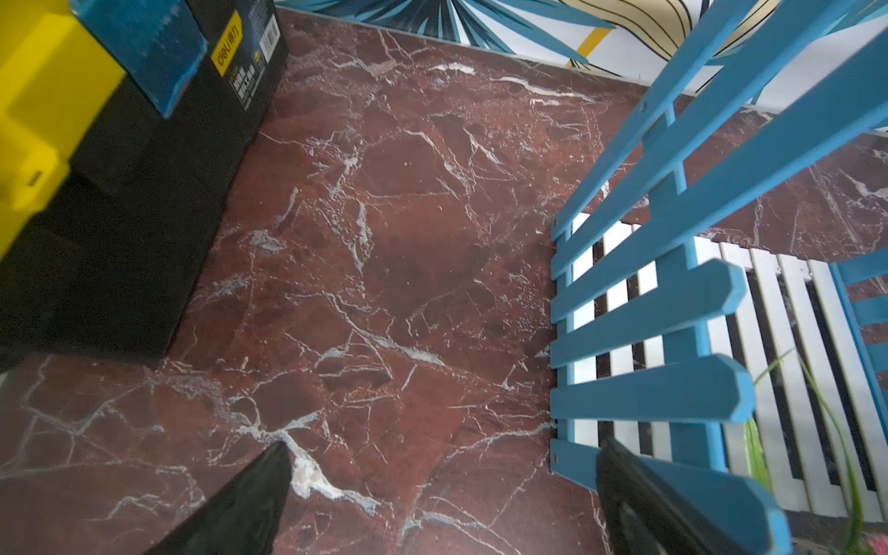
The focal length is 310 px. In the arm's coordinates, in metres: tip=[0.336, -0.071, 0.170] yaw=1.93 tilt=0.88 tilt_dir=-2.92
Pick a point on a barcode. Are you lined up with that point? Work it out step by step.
Barcode: at (273, 33)
Spot straight below the gripper: (410, 431)
Offset right in the picture ~ -0.152 m
Offset up in the picture ~ 0.339 m
Picture right, in the arm's axes = (cos(yaw), sin(yaw)) = (cos(1.93), sin(1.93)) = (-0.352, 0.936)
Picture up, in the arm's axes = (-sin(yaw), cos(yaw)) = (-0.936, -0.352)
Move = offset right * picture right + offset up * picture up = -0.152 * (-0.352, 0.936) + 0.339 * (-0.936, -0.352) = (-0.264, -0.262) m
Target = tip + move = (0.336, -0.071) + (-0.264, -0.262) = (0.072, -0.333) m
Distance to move = sqrt((-0.264)**2 + (-0.262)**2) = 0.372 m
Lined up (within 0.02 m)? 0.372 >= 0.02, so no
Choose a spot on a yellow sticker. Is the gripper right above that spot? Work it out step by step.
Yellow sticker: at (229, 41)
Spot straight below the gripper: (410, 431)
Offset right in the picture ~ -0.161 m
Offset up in the picture ~ 0.273 m
Picture right, in the arm's axes = (cos(yaw), sin(yaw)) = (cos(1.93), sin(1.93)) = (-0.352, 0.936)
Picture up, in the arm's axes = (-sin(yaw), cos(yaw)) = (-0.936, -0.352)
Move = offset right * picture right + offset up * picture up = -0.161 * (-0.352, 0.936) + 0.273 * (-0.936, -0.352) = (-0.199, -0.247) m
Target = tip + move = (0.336, -0.071) + (-0.199, -0.247) = (0.137, -0.318) m
Distance to move = sqrt((-0.199)**2 + (-0.247)**2) = 0.317 m
Lined up (within 0.02 m)? 0.317 >= 0.02, so no
